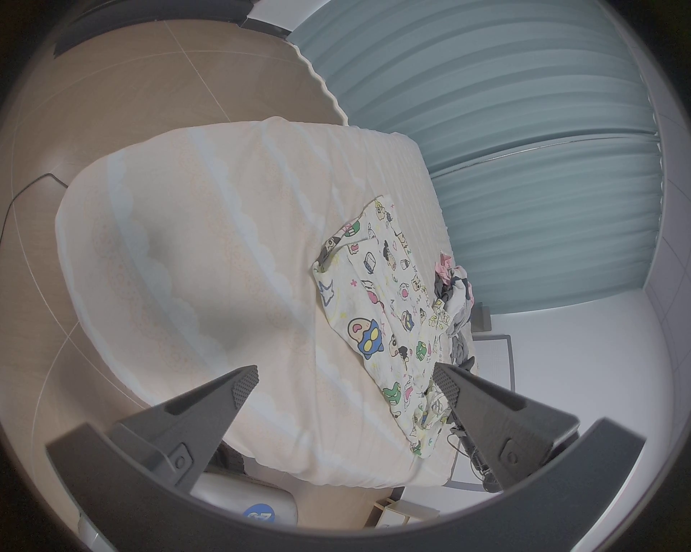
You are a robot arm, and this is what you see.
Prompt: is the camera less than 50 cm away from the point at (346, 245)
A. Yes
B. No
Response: A.

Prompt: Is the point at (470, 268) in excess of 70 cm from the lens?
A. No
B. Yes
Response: B.

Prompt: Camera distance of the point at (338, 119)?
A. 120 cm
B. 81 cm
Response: A.

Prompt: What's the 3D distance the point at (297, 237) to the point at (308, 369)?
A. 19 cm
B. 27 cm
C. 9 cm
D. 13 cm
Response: D.

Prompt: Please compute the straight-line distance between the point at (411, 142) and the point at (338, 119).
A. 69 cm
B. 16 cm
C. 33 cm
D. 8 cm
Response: A.

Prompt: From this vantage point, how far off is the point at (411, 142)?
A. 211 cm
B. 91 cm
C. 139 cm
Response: B.

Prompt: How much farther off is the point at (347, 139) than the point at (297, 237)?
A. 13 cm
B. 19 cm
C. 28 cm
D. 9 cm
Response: A.

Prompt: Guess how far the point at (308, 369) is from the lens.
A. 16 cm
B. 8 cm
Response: A.

